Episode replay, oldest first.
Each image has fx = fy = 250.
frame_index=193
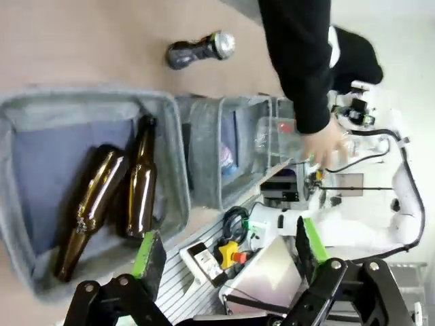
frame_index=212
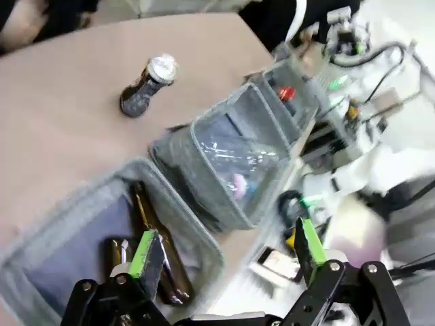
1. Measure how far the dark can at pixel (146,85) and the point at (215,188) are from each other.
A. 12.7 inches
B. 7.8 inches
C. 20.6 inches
B
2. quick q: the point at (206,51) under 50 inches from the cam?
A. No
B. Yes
B
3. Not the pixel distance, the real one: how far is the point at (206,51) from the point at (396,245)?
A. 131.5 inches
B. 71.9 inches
A
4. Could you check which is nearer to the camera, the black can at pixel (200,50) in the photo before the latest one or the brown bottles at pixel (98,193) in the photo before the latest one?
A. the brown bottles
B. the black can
A
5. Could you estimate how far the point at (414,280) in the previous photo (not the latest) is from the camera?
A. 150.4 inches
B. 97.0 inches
B
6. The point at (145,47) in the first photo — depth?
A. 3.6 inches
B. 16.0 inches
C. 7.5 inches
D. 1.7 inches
B
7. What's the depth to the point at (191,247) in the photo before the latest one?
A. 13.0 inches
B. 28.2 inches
B
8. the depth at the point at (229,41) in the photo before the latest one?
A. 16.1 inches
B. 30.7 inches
A
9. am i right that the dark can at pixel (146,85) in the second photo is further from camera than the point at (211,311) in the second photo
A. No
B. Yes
A
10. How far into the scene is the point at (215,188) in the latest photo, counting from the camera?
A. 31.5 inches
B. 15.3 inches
B
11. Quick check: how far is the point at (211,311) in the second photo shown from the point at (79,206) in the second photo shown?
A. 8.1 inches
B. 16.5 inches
B
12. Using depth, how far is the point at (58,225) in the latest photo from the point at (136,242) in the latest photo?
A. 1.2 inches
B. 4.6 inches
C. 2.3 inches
B
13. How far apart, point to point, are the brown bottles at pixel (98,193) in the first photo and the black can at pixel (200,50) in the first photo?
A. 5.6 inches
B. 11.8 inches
B
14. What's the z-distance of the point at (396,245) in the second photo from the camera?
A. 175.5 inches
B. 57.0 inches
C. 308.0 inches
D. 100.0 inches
D
